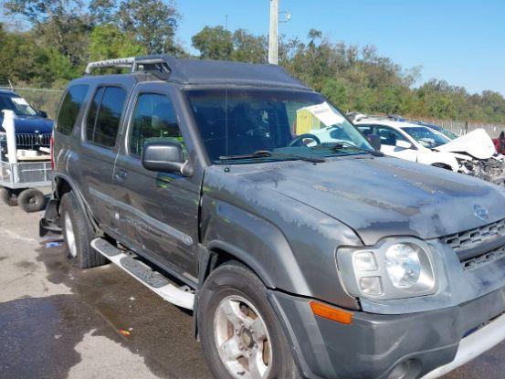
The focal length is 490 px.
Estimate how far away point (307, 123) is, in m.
4.090
